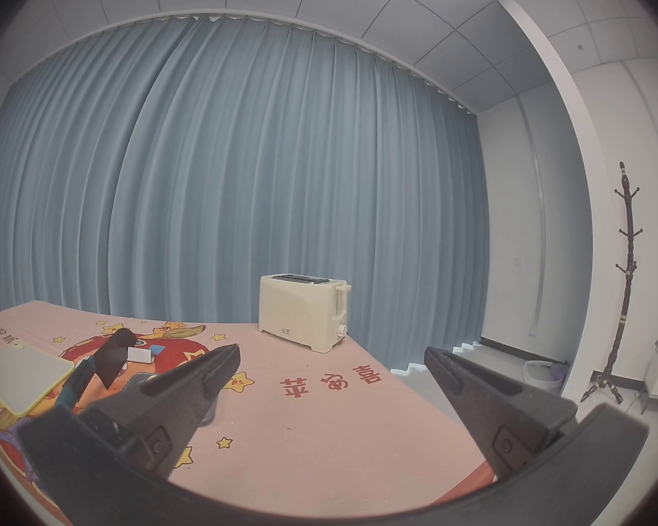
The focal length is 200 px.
<question>What's the length of the vector from point (271,133) to point (353,84) in cm?</question>
<answer>80.9cm.</answer>
<question>Can you see whether point (284,200) or the cream toaster at (304,311) is farther from the camera?</question>
<answer>Point (284,200).</answer>
<question>Depth to point (271,133), please. Answer in cm.</question>
<answer>99.9cm.</answer>
